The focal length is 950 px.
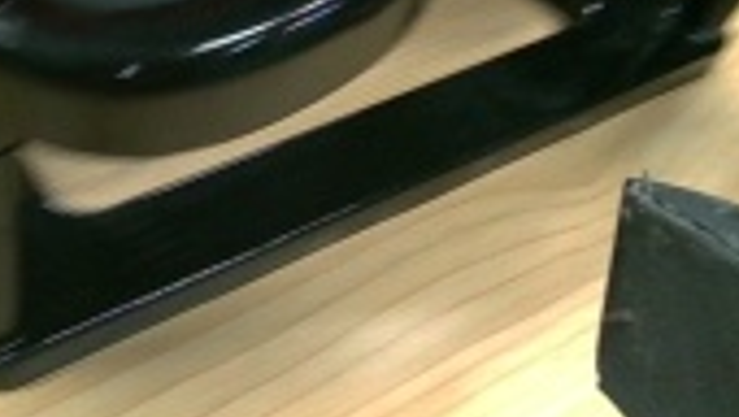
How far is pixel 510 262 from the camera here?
267mm

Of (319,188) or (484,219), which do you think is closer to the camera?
(319,188)

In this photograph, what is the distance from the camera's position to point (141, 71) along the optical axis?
13.4 cm

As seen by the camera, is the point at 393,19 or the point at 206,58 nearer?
the point at 206,58

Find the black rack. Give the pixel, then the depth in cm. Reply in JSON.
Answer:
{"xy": [149, 32], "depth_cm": 13.7}

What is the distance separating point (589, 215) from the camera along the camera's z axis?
286mm

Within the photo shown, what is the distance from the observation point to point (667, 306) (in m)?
0.097

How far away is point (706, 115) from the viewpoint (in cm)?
32.6

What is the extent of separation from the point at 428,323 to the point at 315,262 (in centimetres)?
3.2

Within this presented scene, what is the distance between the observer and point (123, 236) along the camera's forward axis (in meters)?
0.220

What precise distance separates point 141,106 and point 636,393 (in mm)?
76

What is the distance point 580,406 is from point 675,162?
9.7 centimetres

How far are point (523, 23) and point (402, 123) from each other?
0.082 m

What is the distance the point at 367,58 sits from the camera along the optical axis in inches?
6.37

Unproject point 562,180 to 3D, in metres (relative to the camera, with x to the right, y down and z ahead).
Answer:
(0.053, -0.008, 0.291)

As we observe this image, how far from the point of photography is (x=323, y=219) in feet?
0.799

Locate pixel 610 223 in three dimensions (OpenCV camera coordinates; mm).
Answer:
(65, 4, 286)
